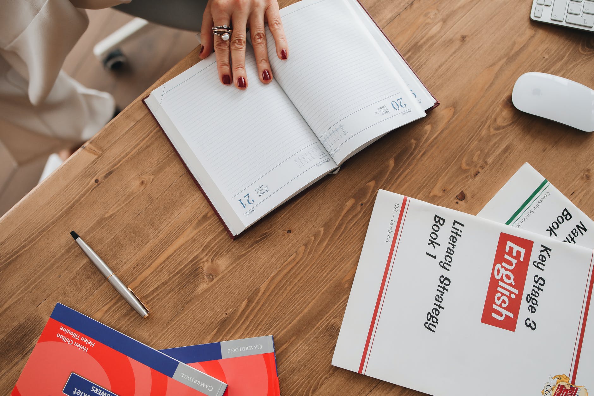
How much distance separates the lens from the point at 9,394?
55cm

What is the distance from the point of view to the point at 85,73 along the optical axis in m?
1.33

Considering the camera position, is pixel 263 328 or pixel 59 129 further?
pixel 59 129

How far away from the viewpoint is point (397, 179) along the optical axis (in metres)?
0.60

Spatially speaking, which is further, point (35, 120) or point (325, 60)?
point (35, 120)

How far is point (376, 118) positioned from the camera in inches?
21.9

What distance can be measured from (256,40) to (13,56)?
48cm

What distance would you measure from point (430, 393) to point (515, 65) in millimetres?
556

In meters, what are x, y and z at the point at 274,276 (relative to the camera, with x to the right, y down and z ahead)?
(-0.04, 0.12, 0.58)

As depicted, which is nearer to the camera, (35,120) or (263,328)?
(263,328)

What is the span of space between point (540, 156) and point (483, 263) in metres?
0.21

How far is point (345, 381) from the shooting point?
1.80ft

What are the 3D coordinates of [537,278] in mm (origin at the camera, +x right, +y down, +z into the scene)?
(365, 122, 556)

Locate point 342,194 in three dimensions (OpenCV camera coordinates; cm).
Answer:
(7, -1, 60)

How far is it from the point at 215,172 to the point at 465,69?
0.46 meters

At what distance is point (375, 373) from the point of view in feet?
1.77

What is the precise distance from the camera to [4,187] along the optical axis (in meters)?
1.27

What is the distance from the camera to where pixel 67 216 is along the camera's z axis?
1.94ft

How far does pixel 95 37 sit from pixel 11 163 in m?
0.54

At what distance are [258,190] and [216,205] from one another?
8 cm

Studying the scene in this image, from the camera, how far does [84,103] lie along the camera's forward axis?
980 mm
